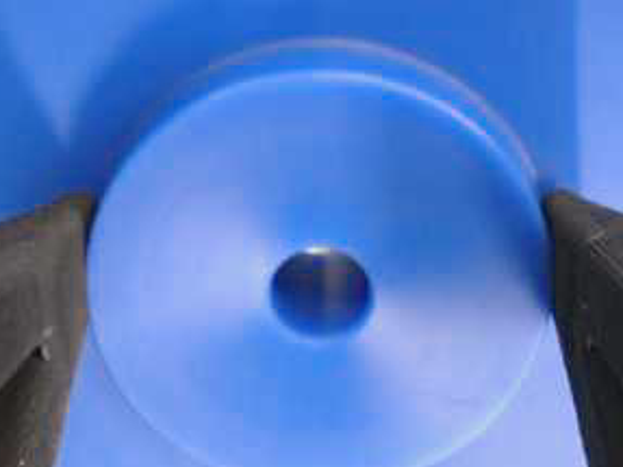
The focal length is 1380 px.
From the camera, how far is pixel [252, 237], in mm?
approximately 157 mm

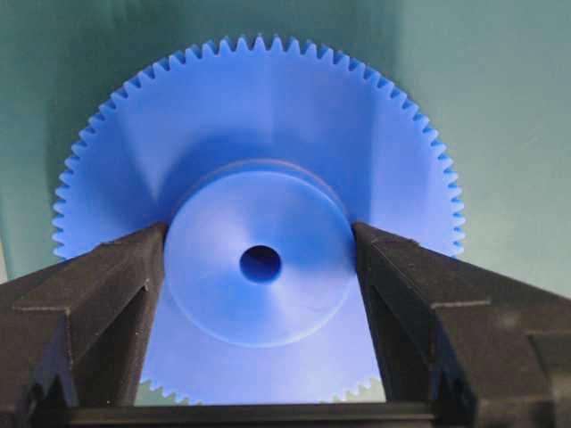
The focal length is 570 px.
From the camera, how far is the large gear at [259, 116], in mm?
approximately 154 mm

